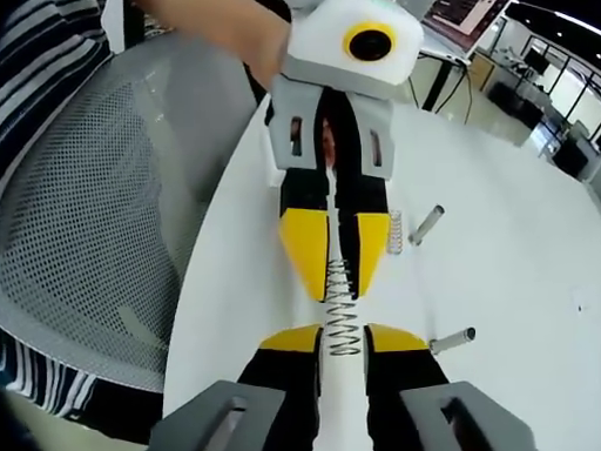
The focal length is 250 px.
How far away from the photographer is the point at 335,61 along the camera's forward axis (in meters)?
0.11

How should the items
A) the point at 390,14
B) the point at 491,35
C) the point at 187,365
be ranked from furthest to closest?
the point at 491,35 → the point at 187,365 → the point at 390,14

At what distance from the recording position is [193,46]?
0.24 meters

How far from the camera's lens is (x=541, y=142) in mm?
2720

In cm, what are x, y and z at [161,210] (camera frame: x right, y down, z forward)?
(-14.4, -1.4, 22.8)

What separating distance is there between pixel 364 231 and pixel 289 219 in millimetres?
41

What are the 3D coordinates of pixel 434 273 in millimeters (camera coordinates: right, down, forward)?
(142, 52, 235)

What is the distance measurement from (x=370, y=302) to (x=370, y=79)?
181 millimetres

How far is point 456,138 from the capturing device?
42.9cm

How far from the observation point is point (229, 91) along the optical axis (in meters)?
0.33

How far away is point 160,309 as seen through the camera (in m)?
0.20

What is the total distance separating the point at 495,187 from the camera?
34.7 centimetres

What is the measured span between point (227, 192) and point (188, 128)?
0.10 m

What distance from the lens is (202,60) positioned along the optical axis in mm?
266

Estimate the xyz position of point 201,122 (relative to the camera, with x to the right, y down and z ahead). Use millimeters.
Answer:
(-131, -129, 284)

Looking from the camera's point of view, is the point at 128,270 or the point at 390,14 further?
the point at 128,270

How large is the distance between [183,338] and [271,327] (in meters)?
0.08

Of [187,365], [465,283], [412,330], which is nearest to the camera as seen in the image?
[187,365]

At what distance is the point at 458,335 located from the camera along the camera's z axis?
5.87 inches

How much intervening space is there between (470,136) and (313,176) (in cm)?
52.3

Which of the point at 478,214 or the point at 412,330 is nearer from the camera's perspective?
the point at 412,330

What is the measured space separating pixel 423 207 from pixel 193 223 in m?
0.28

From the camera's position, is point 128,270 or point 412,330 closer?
point 128,270
